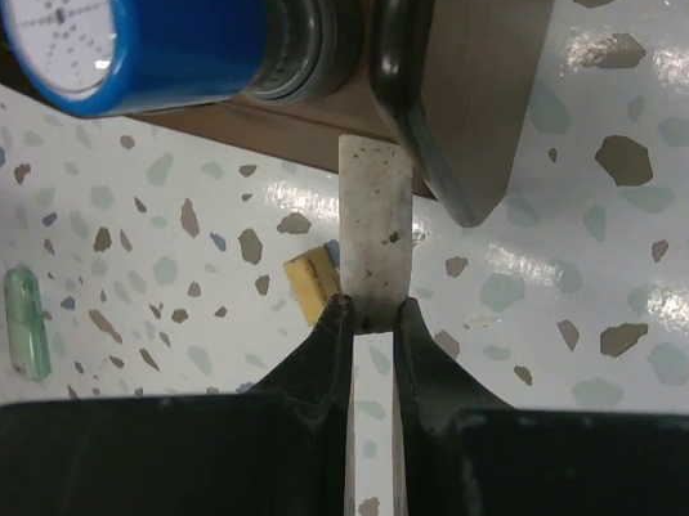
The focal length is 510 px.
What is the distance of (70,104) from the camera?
0.260 ft

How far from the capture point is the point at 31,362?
371 mm

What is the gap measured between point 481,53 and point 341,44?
3.2cm

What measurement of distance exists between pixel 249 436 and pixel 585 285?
0.608 ft

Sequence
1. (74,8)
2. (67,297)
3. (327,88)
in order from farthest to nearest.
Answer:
(67,297) > (327,88) > (74,8)

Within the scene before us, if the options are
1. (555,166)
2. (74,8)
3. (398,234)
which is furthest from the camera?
(555,166)

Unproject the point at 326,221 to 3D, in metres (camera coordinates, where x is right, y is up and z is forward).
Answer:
(-0.008, 0.017, 0.241)

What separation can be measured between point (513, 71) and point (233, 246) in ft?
0.58

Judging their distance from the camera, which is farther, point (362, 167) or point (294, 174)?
point (294, 174)

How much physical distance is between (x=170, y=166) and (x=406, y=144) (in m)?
0.21

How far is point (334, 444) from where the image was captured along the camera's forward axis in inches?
2.94

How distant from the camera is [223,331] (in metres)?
0.29

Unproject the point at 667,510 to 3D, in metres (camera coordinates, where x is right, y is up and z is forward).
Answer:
(0.019, -0.015, 0.028)

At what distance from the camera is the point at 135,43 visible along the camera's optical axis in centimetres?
7.2

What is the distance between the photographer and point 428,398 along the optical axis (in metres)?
0.07

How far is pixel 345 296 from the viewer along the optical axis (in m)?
0.14

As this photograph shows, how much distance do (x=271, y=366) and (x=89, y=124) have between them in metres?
0.17

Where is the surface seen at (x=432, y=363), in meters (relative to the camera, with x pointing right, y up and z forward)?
(0.016, -0.019, 0.093)

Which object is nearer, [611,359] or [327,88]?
[327,88]

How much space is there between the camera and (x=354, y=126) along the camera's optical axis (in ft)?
0.42

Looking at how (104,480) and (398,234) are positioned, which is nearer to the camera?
(104,480)

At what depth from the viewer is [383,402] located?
0.846ft

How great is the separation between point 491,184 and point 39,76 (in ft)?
0.39
